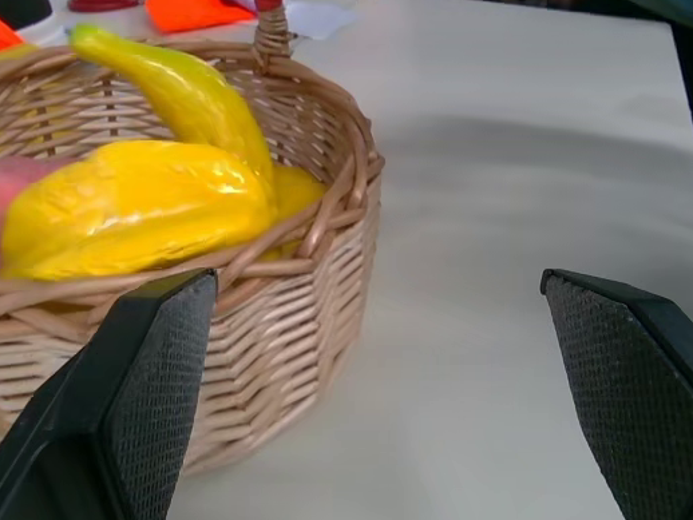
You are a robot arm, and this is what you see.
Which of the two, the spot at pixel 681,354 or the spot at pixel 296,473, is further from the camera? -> The spot at pixel 296,473
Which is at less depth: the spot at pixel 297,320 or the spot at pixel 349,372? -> The spot at pixel 297,320
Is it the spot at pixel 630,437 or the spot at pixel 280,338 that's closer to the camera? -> The spot at pixel 630,437
